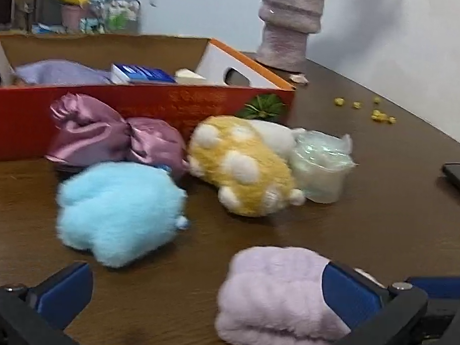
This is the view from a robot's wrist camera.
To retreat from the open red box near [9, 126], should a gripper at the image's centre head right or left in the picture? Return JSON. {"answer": "right"}
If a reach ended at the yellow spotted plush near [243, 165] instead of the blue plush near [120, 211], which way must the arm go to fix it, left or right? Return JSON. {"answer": "left"}
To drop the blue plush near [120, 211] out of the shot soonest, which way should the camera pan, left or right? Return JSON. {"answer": "right"}
